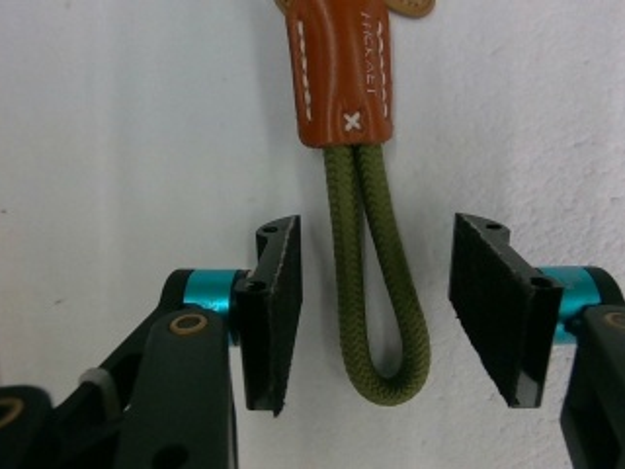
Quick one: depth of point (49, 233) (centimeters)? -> ~11.8cm
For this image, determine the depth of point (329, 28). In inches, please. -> ~3.8in
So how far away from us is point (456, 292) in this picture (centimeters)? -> ~9.5cm
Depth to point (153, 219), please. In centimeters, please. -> ~11.6cm
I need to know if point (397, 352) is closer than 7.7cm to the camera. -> no
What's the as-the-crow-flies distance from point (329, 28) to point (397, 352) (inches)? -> ~3.3in
